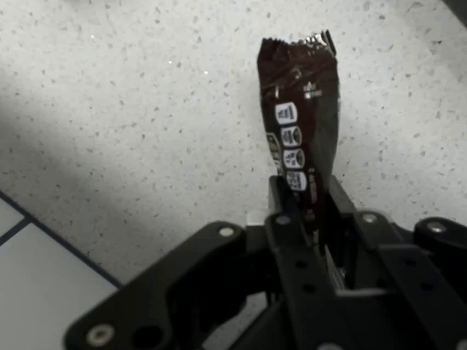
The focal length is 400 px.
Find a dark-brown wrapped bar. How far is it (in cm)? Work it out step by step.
Position in the image: (300, 123)
Edges: (265, 131), (338, 124)
Apparent size = √((338 - 265)² + (131 - 124)²) = 73 px
True size ≈ 2.6 cm
Depth = focal length × true size / apparent size = 400 × 2.6 / 73 = 14.2 cm
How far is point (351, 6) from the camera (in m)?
0.191
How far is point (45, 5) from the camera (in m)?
0.217
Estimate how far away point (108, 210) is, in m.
0.257
